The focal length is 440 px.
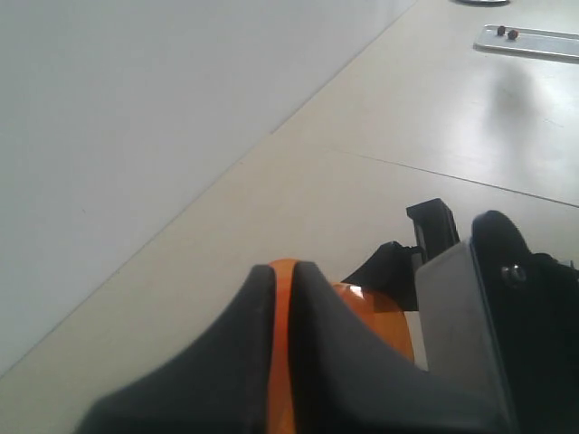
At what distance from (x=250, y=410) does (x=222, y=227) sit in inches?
19.62

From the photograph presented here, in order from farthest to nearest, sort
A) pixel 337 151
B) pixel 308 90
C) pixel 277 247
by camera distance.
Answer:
pixel 308 90
pixel 337 151
pixel 277 247

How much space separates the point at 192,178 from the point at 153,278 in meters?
0.147

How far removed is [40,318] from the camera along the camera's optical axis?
0.426 metres

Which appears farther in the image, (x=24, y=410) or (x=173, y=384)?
(x=24, y=410)

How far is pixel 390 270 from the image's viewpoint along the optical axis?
0.238 meters

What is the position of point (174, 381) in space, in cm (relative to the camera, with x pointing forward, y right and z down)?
(6.3, -1.6, 2.6)

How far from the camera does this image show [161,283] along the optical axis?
0.483 metres

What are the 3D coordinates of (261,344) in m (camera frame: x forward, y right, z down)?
(0.078, -0.005, 0.026)

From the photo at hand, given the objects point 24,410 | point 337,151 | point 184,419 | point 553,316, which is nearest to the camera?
point 184,419

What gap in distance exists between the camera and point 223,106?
597 mm

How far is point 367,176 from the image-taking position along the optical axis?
612mm

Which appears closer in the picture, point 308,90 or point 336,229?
point 336,229

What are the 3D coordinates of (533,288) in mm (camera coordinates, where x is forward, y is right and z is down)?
(155, 85, 32)

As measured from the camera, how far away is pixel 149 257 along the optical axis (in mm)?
514

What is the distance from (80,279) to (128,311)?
0.060 m

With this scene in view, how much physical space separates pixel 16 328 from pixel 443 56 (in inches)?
34.05

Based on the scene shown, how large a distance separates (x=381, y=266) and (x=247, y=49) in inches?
17.95

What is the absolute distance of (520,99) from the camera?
2.503ft

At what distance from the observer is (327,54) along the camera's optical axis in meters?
0.844

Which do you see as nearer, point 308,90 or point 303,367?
point 303,367

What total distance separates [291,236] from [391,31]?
28.35 inches

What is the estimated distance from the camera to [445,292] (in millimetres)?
167
